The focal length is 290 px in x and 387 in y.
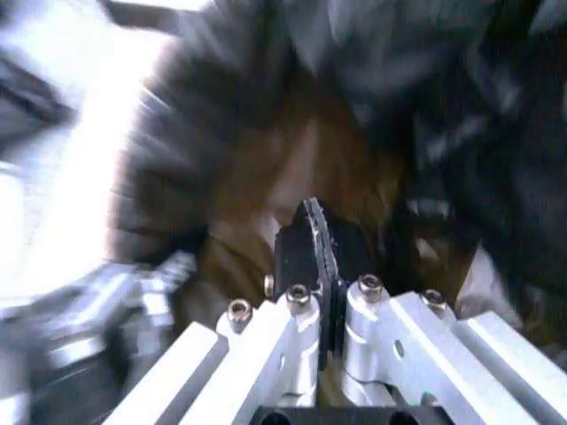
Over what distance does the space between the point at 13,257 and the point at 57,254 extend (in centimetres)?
8.8

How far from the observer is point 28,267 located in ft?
1.74

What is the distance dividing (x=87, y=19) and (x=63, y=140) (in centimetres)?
24.8

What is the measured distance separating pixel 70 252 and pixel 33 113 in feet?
0.78

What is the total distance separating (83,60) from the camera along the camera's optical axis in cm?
64.6

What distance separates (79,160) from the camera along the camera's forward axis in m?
0.58

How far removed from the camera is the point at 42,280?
521mm

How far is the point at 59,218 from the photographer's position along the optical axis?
55.0 cm

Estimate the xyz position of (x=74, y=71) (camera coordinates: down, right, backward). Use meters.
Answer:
(-0.242, -0.461, -0.642)

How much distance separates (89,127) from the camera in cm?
59.7

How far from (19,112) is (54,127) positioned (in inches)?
2.22

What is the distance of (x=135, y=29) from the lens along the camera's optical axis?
65.3cm

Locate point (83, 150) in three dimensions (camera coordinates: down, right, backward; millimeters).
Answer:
(-97, -401, -584)

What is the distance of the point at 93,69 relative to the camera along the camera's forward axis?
0.64 m
